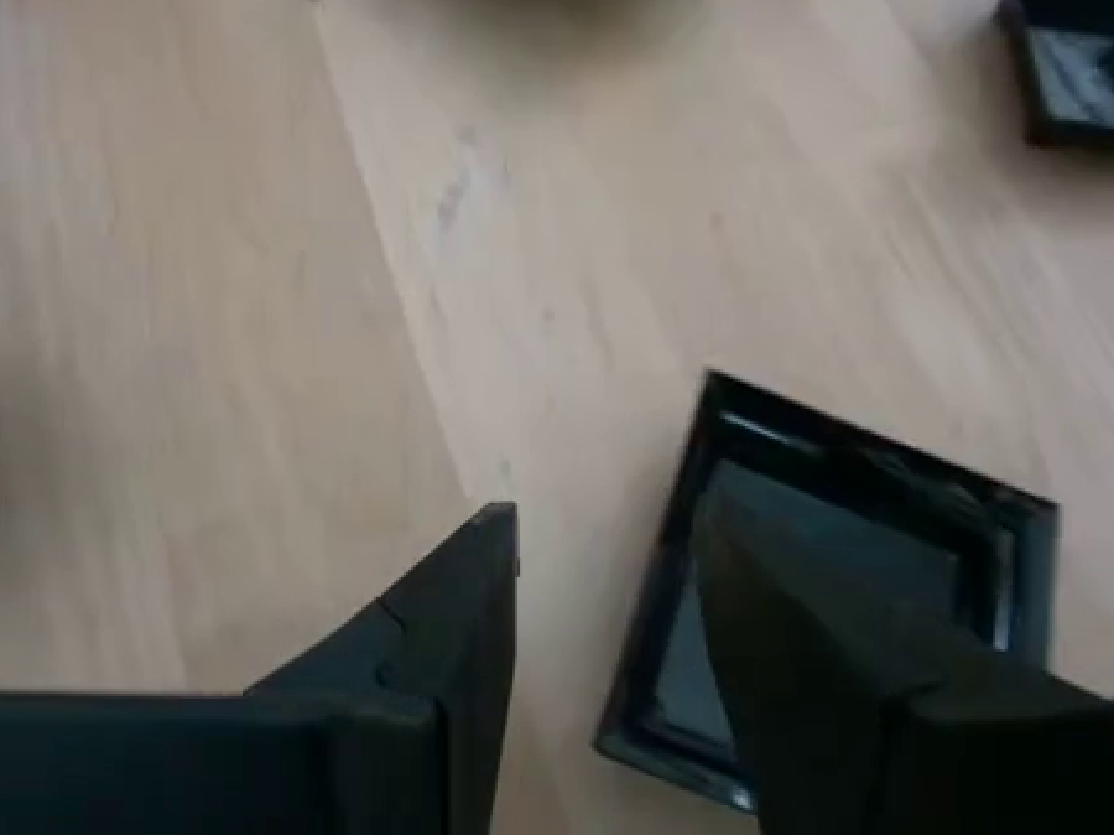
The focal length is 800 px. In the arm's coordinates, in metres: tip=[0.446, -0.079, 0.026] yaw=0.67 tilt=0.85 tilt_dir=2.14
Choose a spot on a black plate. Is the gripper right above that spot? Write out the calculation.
Black plate: at (934, 533)
Spot straight below the gripper: (569, 581)
Error right in the image ≈ 0.064 m
Error up in the image ≈ 0.010 m
Image right, in the arm's axes = (cos(yaw), sin(yaw)) = (cos(0.67), sin(0.67)) = (0.784, 0.621)
Image up, in the arm's axes = (-sin(yaw), cos(yaw)) = (-0.621, 0.784)
Move = error right × image right + error up × image up = 0.064 × (0.784, 0.621) + 0.010 × (-0.621, 0.784) = (0.044, 0.048) m
New position = tip + move = (0.446, -0.079) + (0.044, 0.048) = (0.490, -0.031) m
Length of the move = √(0.044² + 0.048²) = 0.065 m
Lined up (within 0.02 m)? 0.065 ≥ 0.02, so no
